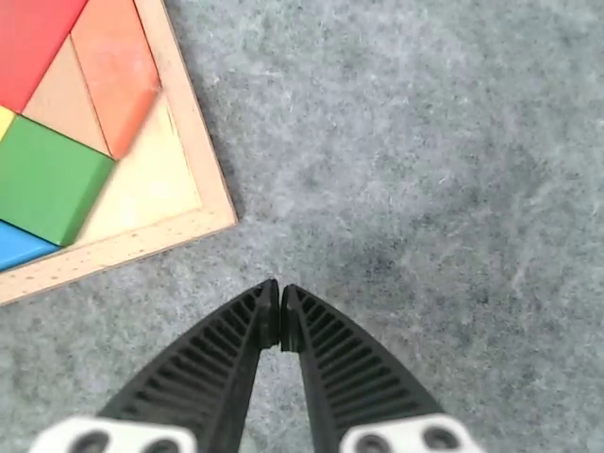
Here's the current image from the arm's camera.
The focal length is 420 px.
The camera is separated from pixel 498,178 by 17.2 centimeters.
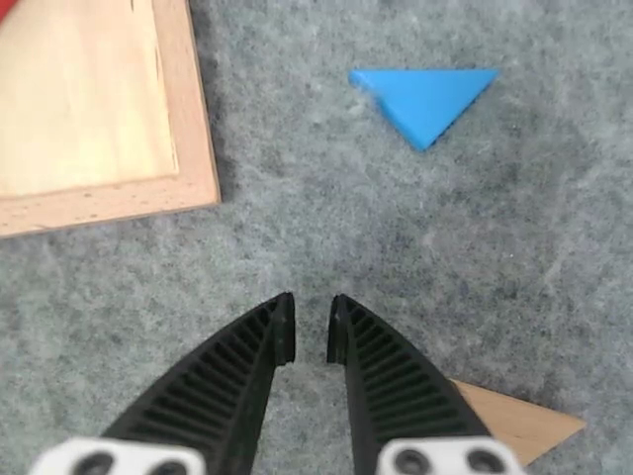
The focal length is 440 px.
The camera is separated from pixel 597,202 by 15.8 centimeters.
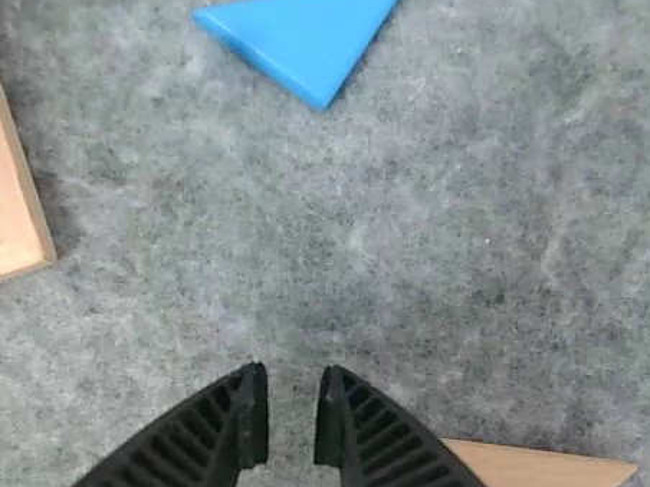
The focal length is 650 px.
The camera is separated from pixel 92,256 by 14.2 centimeters.
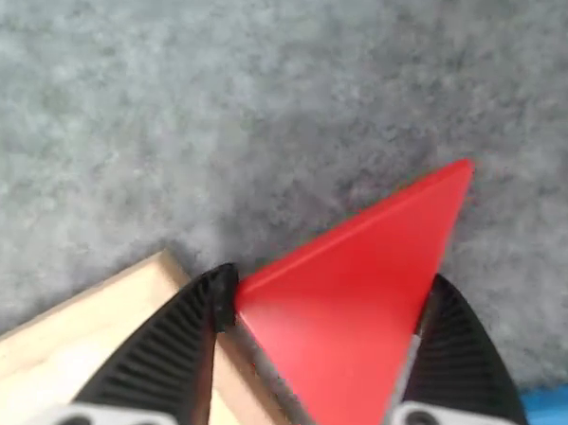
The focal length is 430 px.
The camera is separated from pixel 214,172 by 11.4 centimeters.
